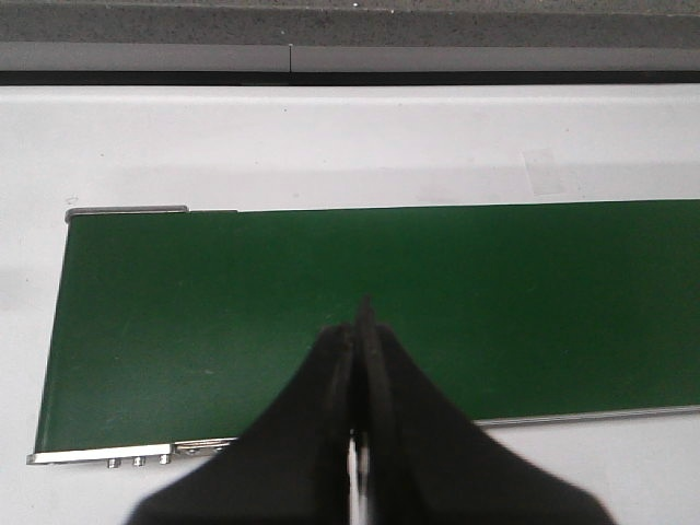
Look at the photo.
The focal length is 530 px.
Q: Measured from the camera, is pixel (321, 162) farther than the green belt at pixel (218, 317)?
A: yes
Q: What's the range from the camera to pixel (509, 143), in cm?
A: From where the picture was taken, pixel (509, 143) is about 50.2 cm away.
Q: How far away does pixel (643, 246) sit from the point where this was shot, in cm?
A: Pixel (643, 246) is at a depth of 39.2 cm.
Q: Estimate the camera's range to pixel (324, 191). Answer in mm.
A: From where the picture was taken, pixel (324, 191) is about 462 mm away.
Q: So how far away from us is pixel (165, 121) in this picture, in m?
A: From where the picture was taken, pixel (165, 121) is about 0.475 m away.
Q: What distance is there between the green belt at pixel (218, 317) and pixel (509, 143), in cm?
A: The estimated distance from pixel (509, 143) to the green belt at pixel (218, 317) is 31.4 cm.
